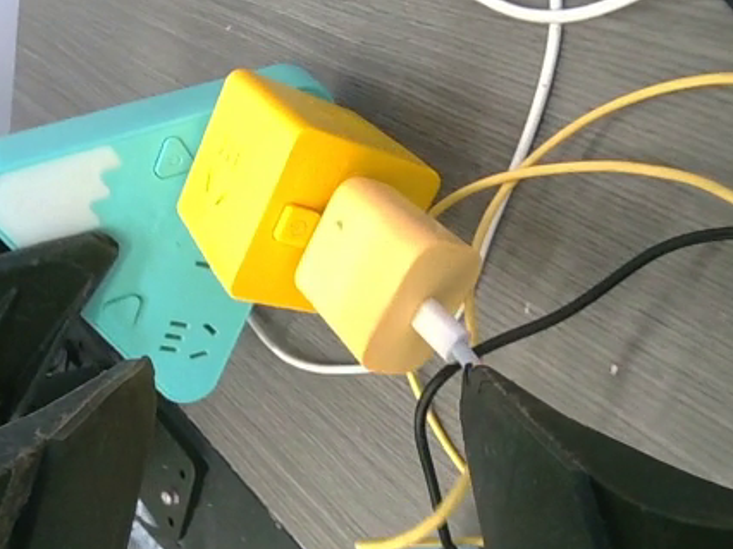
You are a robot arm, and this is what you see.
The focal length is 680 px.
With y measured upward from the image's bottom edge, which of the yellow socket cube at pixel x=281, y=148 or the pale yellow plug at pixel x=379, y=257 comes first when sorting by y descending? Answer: The yellow socket cube
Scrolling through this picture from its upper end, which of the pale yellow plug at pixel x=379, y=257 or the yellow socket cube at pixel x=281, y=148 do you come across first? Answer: The yellow socket cube
